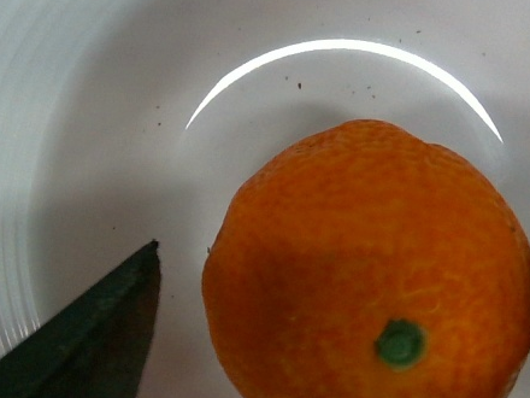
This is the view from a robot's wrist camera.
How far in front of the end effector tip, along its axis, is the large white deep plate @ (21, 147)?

2.4 cm.

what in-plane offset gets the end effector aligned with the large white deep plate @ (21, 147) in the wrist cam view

Left 7.6 cm; up 1.6 cm.

